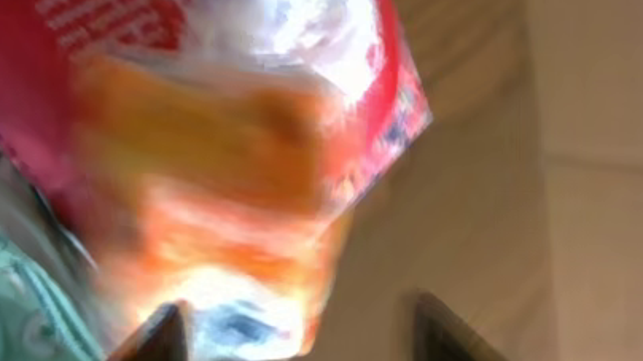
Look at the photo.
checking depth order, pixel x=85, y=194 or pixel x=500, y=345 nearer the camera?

Pixel x=85, y=194

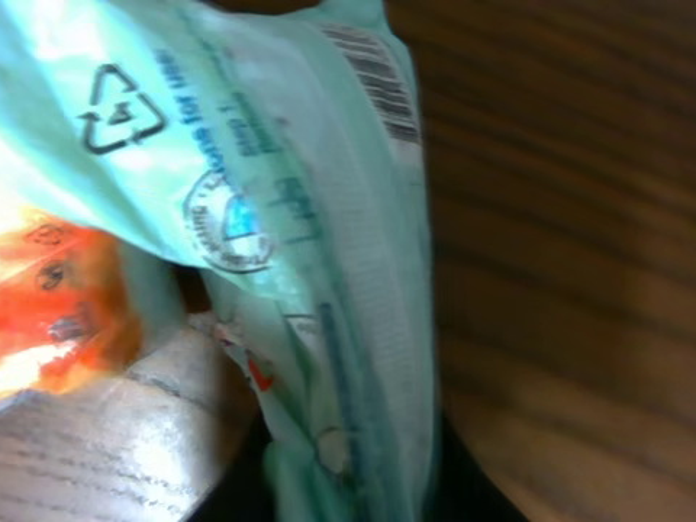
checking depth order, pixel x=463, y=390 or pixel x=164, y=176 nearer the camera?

Pixel x=164, y=176

